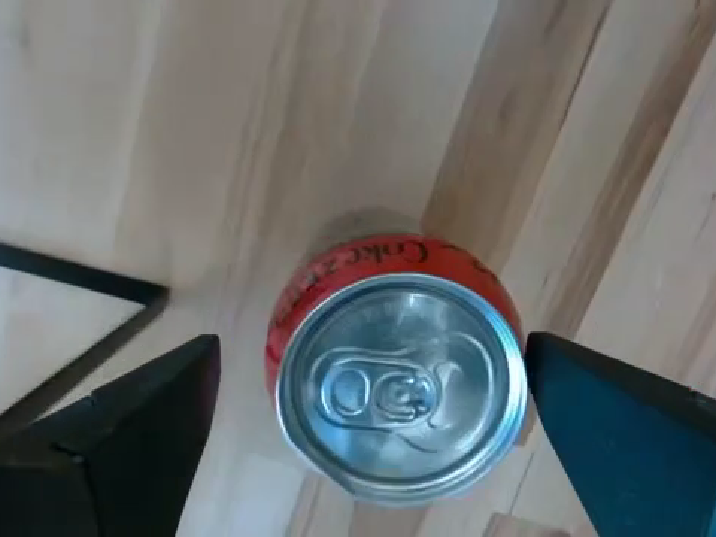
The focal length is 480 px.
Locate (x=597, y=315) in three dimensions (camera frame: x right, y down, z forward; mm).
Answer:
(112, 22, 231)

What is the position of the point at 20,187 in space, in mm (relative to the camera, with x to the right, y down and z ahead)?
(-155, -37, 212)

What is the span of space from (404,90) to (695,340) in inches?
7.11

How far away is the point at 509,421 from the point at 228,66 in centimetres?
17.7

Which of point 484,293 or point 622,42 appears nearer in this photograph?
point 484,293

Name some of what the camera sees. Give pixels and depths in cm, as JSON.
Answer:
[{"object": "red Coke can", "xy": [397, 391], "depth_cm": 10.1}]

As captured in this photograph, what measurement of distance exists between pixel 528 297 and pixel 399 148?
9.2cm

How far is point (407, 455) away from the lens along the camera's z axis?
10.3 centimetres

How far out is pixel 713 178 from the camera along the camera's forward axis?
0.713ft

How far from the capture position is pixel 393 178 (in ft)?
0.70

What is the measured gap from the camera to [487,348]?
0.328 ft

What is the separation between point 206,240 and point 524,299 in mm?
150

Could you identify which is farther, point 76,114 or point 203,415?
point 76,114

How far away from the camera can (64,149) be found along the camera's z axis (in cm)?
20.9

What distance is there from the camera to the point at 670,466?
0.228ft

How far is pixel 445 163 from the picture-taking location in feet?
0.70

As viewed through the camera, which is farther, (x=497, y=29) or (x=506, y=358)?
(x=497, y=29)

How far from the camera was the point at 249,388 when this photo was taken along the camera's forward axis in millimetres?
237
